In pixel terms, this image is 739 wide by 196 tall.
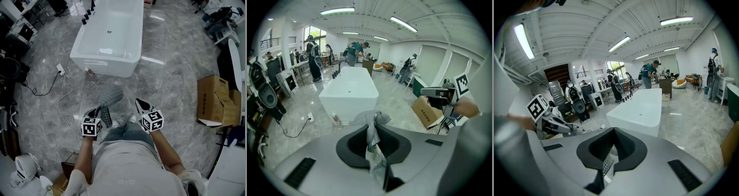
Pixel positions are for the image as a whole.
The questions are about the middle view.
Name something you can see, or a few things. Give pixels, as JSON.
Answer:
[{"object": "mat", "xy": [375, 119]}, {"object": "tub", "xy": [350, 84]}]

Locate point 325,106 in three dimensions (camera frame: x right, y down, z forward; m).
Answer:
(-0.589, 0.127, 0.658)

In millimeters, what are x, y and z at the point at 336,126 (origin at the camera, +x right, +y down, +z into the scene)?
(-571, 510, 858)

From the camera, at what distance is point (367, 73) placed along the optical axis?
137.9cm

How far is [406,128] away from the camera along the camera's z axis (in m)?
1.00

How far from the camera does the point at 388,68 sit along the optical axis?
14.499 ft

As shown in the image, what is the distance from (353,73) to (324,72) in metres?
2.57

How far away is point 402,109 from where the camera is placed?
4.700ft

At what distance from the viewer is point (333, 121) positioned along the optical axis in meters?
0.88

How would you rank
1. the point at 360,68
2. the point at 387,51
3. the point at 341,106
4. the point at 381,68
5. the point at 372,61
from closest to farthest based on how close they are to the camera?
1. the point at 341,106
2. the point at 360,68
3. the point at 372,61
4. the point at 381,68
5. the point at 387,51

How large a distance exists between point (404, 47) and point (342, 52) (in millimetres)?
5319

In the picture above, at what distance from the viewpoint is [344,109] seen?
75.8cm

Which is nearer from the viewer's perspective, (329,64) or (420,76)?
(420,76)

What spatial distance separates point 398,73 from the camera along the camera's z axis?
3778 millimetres

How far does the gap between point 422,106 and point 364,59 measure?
8.429 feet

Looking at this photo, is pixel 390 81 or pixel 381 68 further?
pixel 381 68

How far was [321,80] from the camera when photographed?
188.2 centimetres

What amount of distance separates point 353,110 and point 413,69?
337.7 cm
